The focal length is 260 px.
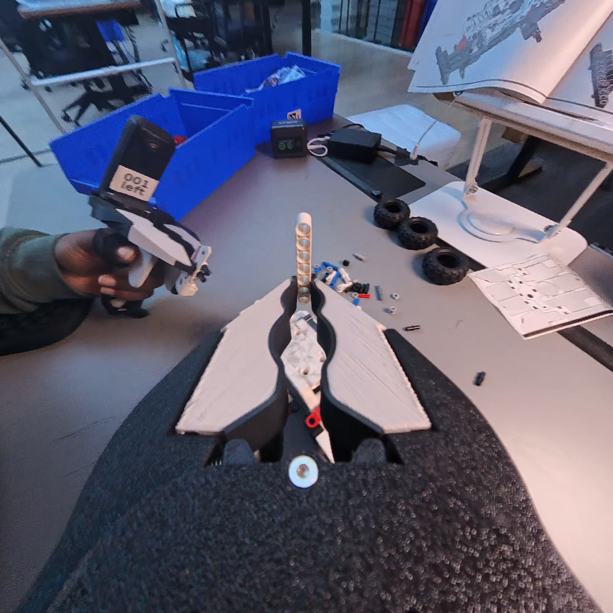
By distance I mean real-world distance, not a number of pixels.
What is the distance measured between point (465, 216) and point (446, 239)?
67 millimetres

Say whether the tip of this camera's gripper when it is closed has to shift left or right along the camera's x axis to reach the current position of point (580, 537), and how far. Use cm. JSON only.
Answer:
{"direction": "right", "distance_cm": 21.0}

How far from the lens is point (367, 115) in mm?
1280

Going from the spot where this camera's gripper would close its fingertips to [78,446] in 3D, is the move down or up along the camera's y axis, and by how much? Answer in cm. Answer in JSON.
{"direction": "down", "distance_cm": 14.8}

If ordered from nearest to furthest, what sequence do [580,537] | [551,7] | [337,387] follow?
[337,387] → [580,537] → [551,7]

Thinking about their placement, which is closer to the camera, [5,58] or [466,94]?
[466,94]

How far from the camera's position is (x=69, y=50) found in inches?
80.28

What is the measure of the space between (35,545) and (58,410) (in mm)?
111

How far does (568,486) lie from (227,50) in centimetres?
394.9

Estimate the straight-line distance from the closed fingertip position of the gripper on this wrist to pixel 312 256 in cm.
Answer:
23.8

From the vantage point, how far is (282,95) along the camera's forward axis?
21.93 inches

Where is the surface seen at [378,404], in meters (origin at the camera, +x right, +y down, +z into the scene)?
(0.019, 0.026, 0.069)

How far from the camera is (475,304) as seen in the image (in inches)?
12.75

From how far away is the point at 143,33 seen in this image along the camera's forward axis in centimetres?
447.1

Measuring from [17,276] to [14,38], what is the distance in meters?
3.093

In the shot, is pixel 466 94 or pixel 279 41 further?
pixel 279 41

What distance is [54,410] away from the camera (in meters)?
0.265

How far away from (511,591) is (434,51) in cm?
49.3

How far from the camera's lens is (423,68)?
1.133 feet

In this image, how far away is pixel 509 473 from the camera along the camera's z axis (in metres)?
0.055

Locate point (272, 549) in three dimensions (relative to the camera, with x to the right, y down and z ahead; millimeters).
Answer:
(-6, 40, 42)

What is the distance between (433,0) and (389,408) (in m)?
5.380

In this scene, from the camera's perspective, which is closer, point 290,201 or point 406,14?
point 290,201

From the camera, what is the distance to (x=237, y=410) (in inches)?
2.67

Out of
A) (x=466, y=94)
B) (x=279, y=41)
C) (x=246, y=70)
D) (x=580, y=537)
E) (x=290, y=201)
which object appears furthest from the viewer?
(x=279, y=41)

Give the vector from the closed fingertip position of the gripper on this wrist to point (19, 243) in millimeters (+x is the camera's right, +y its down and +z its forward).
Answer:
(-303, -52, 119)

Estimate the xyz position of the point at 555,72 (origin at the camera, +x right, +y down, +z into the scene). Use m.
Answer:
(0.237, -0.224, 0.245)
